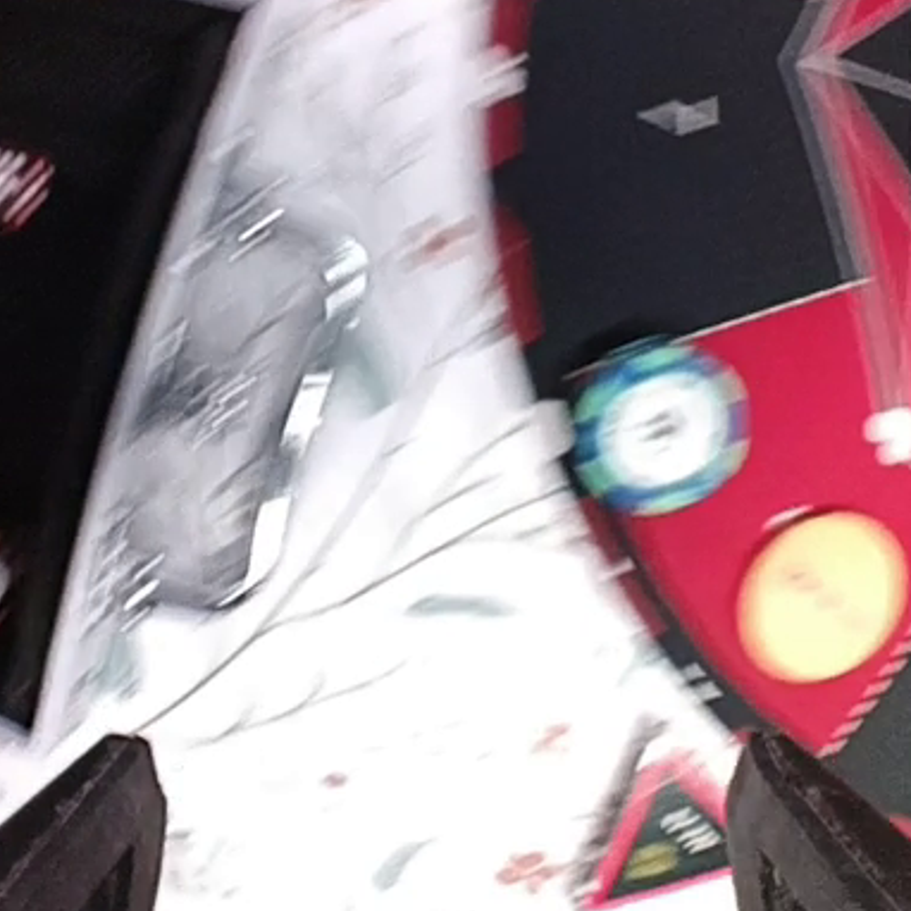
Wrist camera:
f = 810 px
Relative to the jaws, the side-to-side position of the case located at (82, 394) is 8.3 cm to the left.
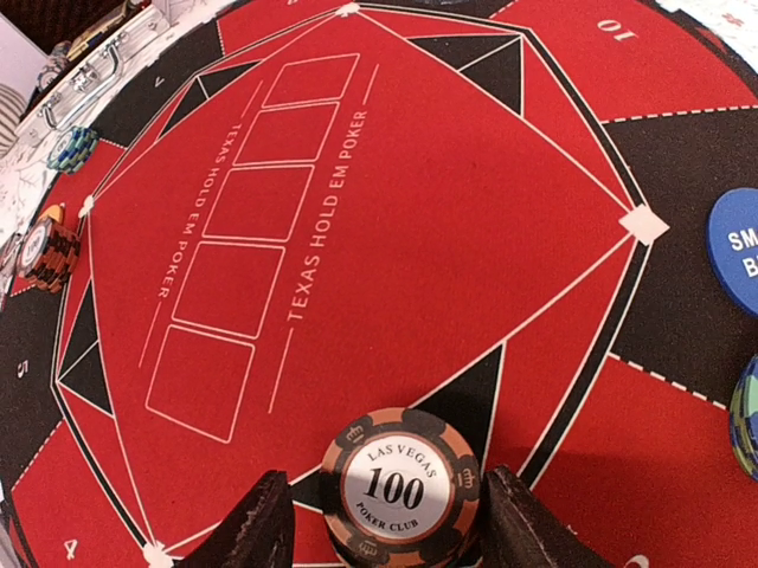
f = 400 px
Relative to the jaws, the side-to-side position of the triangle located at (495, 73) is 4.8 cm to the right.
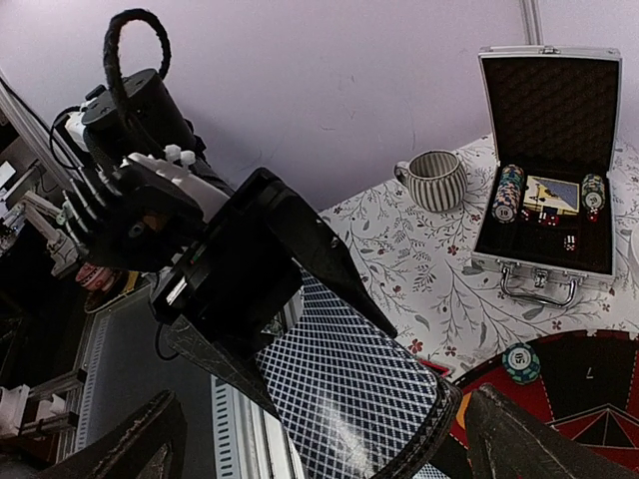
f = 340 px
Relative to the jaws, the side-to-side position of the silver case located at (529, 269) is 27.1 cm to the right.
